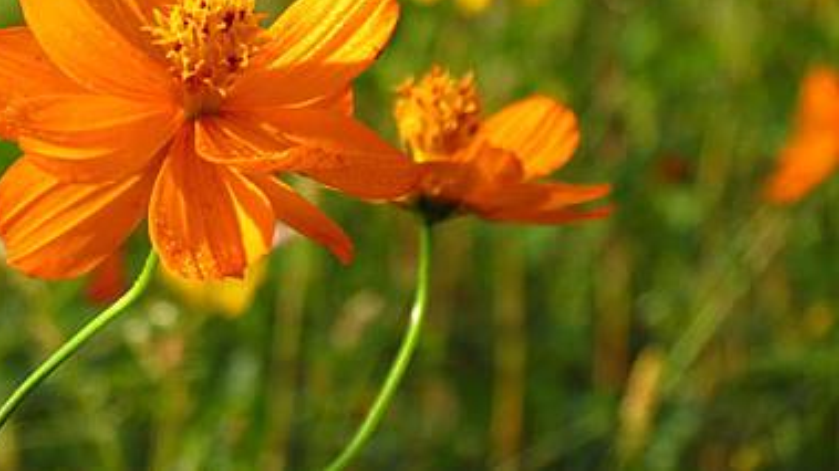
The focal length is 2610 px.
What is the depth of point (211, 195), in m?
0.299
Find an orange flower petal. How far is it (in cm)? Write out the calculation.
Position in the image: (308, 149)
Opposite edges: (200, 124), (412, 171)
Span in the image = sqrt((412 - 200)^2 + (171 - 124)^2) = 217 px
Actual span ≈ 2.5 cm
Depth = focal length * actual span / span in the image = 2610 * 2.5 / 217 = 30.1 cm
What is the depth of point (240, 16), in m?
0.316
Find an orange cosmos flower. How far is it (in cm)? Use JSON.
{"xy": [171, 102], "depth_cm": 31.2}
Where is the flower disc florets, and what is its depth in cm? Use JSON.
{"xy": [206, 40], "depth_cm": 31.3}
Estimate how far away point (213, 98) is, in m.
0.315
